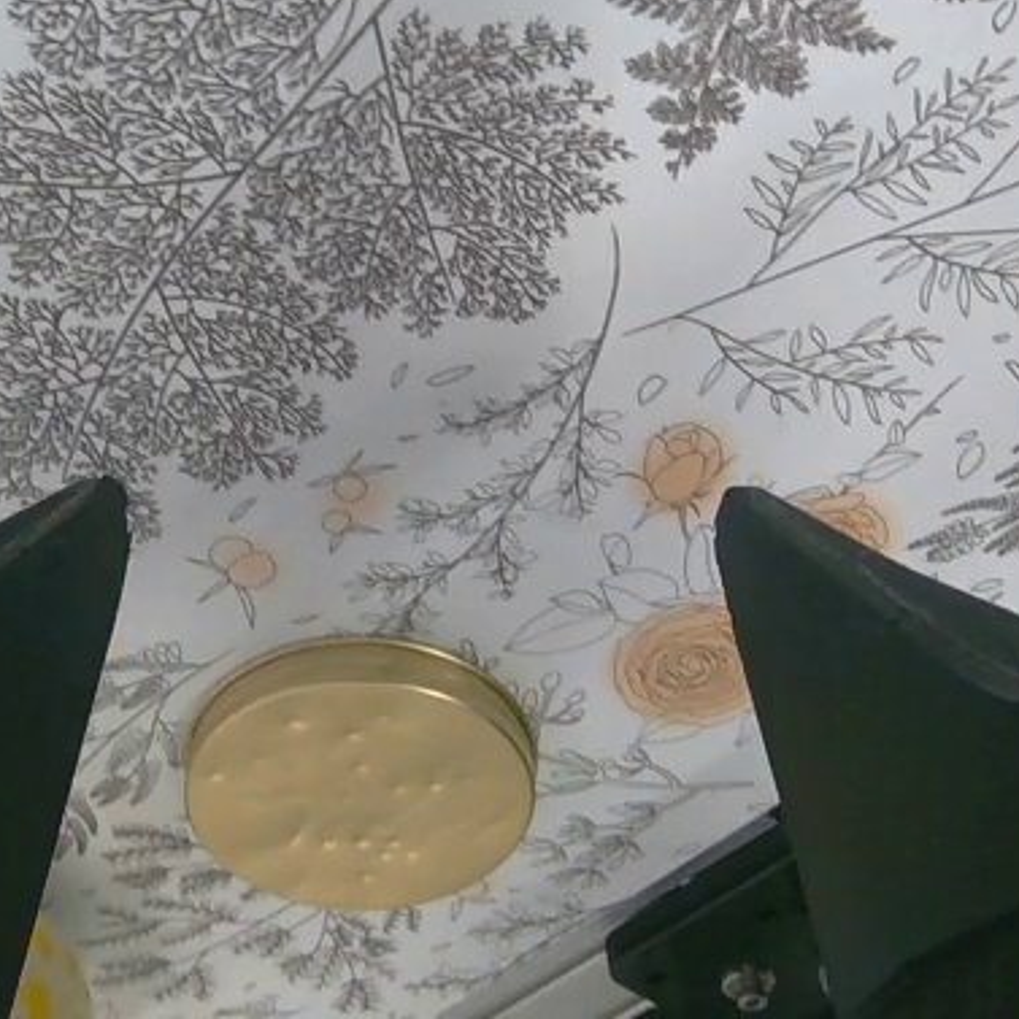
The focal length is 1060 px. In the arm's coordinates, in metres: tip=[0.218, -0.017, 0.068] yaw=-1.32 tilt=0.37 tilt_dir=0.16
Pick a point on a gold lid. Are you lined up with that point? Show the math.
Gold lid: pixel (358, 763)
Spot straight below the gripper: (414, 331)
Error right in the picture ≈ -0.013 m
Error up in the picture ≈ -0.105 m
Picture right, in the arm's axes = (cos(yaw), sin(yaw)) = (cos(-1.32), sin(-1.32)) = (0.248, -0.969)
Picture up, in the arm's axes = (-sin(yaw), cos(yaw)) = (0.969, 0.248)
Move = error right · picture right + error up · picture up = -0.013 · (0.248, -0.969) + (-0.105) · (0.969, 0.248) = (-0.105, -0.013) m
Goal = tip + move = (0.218, -0.017) + (-0.105, -0.013) = (0.113, -0.030) m
Distance to move = √((-0.105)² + (-0.013)²) = 0.106 m
Lined up (within 0.02 m)? 0.106 ≥ 0.02, so no
